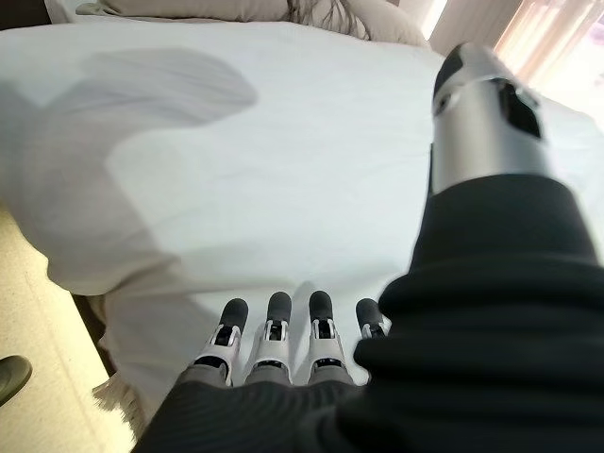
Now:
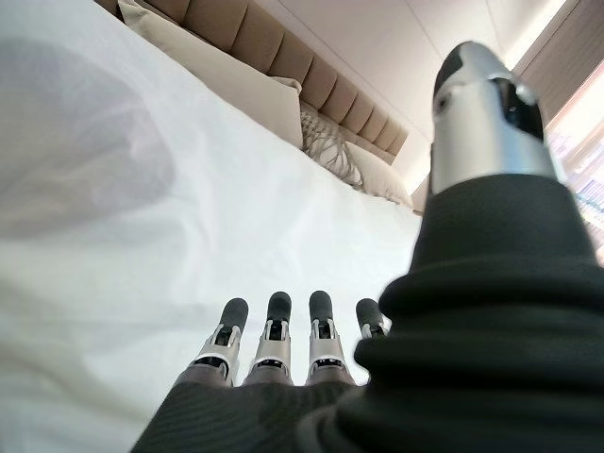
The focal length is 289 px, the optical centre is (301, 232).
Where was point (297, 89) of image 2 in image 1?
out of view
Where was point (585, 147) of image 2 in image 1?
out of view
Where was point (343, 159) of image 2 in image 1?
[341, 11]
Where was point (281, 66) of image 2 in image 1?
out of view
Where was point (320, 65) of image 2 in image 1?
out of view
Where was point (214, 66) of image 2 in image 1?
out of view
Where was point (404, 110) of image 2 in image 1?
out of view
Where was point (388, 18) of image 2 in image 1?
out of view
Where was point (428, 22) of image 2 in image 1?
out of view
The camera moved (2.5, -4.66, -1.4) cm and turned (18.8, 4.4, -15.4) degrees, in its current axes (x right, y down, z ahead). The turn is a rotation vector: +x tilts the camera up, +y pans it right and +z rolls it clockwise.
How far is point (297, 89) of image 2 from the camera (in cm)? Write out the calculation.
In image 1: out of view, so can't triangulate
Estimated depth ≈ 126.5 cm
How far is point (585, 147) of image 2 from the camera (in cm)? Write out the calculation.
In image 1: out of view, so can't triangulate
Estimated depth ≈ 187.9 cm
